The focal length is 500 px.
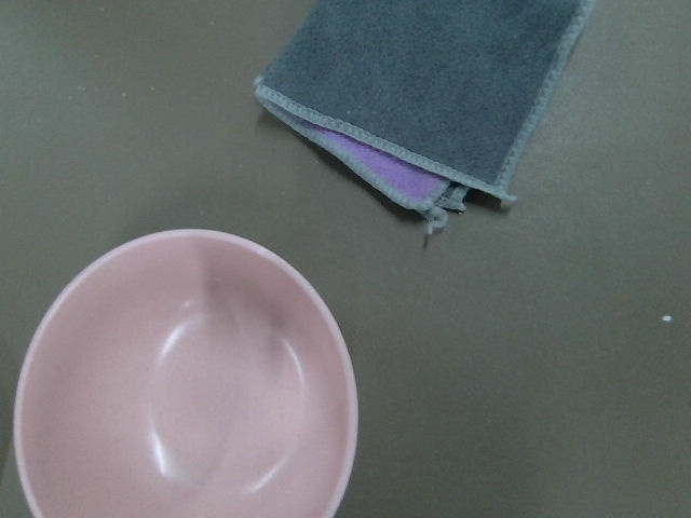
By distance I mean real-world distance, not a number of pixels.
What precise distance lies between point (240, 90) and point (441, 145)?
0.368 ft

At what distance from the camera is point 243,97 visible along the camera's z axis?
26.5cm

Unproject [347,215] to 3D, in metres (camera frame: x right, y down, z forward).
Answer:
(0.000, -0.021, 0.244)

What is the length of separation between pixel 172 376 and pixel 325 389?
80mm

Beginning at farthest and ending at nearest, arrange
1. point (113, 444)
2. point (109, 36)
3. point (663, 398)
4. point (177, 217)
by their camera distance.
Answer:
point (109, 36), point (177, 217), point (113, 444), point (663, 398)

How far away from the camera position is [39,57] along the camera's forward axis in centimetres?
29.2

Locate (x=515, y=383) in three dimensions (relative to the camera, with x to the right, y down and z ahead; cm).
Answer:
(7.4, 5.5, 21.9)

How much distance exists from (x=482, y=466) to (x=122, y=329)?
0.566ft

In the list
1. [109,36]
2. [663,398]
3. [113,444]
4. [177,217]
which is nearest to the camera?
[663,398]

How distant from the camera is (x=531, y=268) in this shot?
226 millimetres

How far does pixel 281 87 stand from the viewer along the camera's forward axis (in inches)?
9.64

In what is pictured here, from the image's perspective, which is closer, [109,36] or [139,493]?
[139,493]

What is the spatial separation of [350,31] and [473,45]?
0.200ft

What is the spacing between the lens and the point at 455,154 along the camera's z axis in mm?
232

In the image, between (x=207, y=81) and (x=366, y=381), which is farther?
(x=207, y=81)

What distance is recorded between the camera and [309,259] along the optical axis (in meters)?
0.245

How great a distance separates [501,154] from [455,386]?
0.108 m

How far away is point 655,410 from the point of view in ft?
0.682

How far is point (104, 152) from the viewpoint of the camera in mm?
274

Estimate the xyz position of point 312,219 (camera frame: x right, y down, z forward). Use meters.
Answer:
(-0.017, -0.019, 0.247)

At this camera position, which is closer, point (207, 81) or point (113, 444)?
point (113, 444)

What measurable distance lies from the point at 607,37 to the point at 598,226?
3.65 inches

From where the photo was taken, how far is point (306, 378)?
23.1 centimetres
